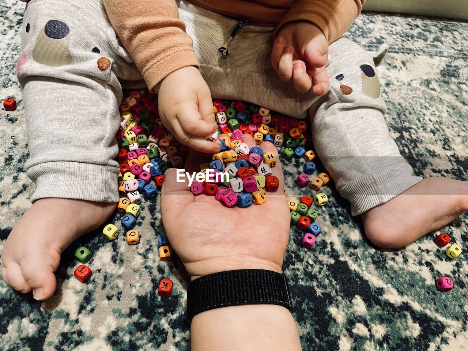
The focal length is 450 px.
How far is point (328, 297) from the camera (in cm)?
31.9
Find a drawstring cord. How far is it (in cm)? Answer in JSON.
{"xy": [232, 36], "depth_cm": 36.9}
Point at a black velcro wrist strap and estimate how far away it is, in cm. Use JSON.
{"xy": [237, 290], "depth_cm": 27.7}
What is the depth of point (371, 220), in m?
0.338
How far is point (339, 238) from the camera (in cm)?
34.6
